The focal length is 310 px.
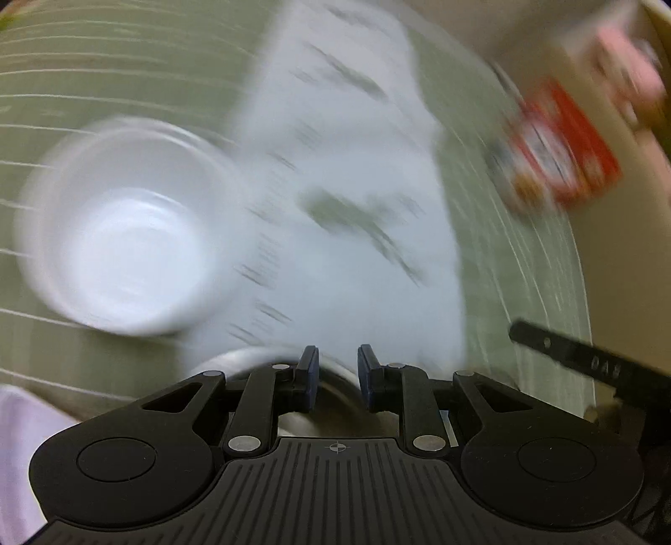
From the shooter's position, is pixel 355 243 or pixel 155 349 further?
pixel 355 243

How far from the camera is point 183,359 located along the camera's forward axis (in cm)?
21.4

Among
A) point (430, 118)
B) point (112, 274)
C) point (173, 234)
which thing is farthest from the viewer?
point (430, 118)

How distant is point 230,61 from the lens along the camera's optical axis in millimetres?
328

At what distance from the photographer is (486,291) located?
16.12 inches

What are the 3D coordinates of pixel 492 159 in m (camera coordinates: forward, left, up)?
(0.557, -0.327, 0.245)

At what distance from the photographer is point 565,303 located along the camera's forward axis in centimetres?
56.0

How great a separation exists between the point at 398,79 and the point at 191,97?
39.6 centimetres

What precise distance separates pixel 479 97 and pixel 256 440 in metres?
0.929

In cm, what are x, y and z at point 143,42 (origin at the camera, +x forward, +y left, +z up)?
(27.3, 25.7, 31.7)

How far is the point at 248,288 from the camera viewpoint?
25.8 cm

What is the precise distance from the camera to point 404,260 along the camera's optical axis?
1.142 ft

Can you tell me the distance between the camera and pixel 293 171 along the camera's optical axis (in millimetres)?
314

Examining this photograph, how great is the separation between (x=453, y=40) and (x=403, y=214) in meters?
0.990

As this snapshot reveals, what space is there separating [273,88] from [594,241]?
80.7 centimetres

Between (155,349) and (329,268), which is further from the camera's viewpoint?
(329,268)

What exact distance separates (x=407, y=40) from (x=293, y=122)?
55.8 cm

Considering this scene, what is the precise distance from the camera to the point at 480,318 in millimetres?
384

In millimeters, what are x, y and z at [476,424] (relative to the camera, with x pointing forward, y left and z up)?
(68, -36, -37)

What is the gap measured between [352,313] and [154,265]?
0.182 metres

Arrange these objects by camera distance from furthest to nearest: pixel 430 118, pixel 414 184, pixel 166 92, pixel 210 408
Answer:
pixel 430 118
pixel 414 184
pixel 166 92
pixel 210 408

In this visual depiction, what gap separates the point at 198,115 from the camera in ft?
0.905

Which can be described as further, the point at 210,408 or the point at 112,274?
the point at 112,274
